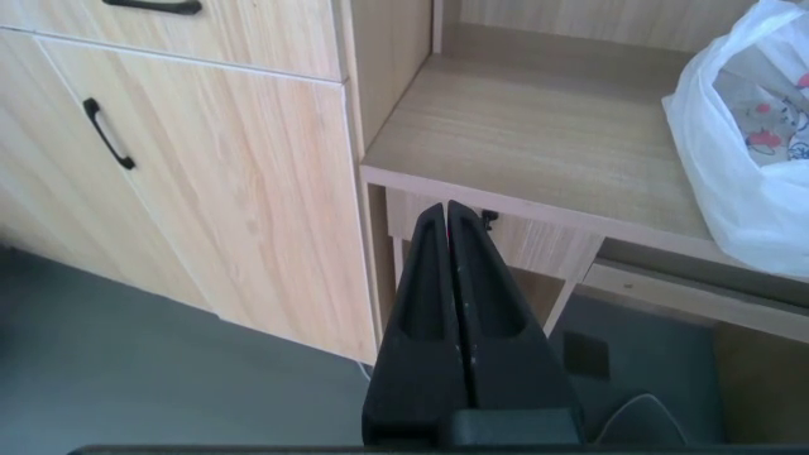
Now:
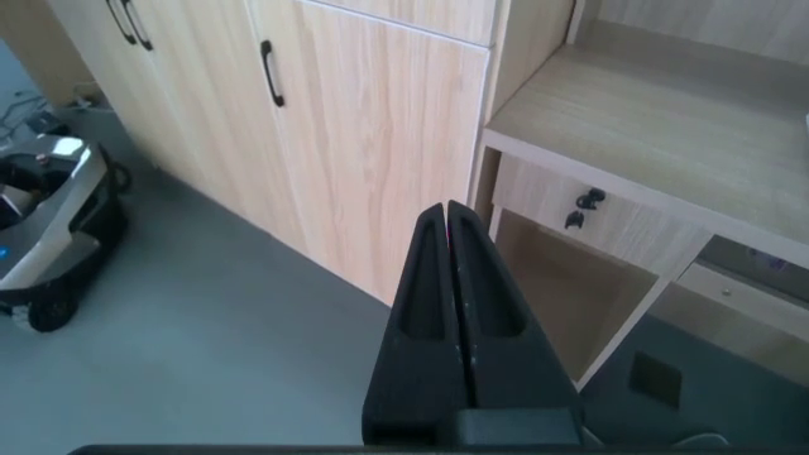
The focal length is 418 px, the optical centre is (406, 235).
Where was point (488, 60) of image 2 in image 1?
[345, 95]
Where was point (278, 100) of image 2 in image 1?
[126, 162]
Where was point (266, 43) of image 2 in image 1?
[90, 102]
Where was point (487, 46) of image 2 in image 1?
[339, 81]
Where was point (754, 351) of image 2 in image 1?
[662, 307]
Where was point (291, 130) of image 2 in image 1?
[151, 192]
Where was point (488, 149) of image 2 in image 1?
[371, 186]
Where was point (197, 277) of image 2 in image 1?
[86, 367]
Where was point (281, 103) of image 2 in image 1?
[130, 164]
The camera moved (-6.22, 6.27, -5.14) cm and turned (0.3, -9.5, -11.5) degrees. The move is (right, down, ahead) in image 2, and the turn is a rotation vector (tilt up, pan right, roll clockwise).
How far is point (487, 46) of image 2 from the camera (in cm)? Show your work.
Match in image 1: (339, 81)
Lens distortion: small
With the camera's turn undone = (339, 81) rotated by (-0.3, 9.5, 11.5) degrees = (440, 81)
Parallax in x = 440 - 487 = -47 px
Pixels from centre = 440 - 406 = 34 px
Depth = (focal length * move right - pixels from centre * move ahead) / parallax = (418 * (-6.22) - 34 * (-5.14)) / (-47) = (-2599.96 - (-174.76)) / (-47) = -2425.2 / (-47) = 51.6 cm
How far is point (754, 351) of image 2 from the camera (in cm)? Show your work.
Match in image 1: (662, 307)
Lens distortion: small
With the camera's turn undone = (662, 307) rotated by (-0.3, 9.5, 11.5) degrees = (746, 382)
Parallax in y = 382 - 351 = 31 px
Pixels from centre = 382 - 235 = 147 px
Depth = (focal length * move down - pixels from centre * move ahead) / parallax = (418 * 6.27 - 147 * (-5.14)) / 31 = (2620.86 - (-755.58)) / 31 = 3376.44 / 31 = 108.9 cm
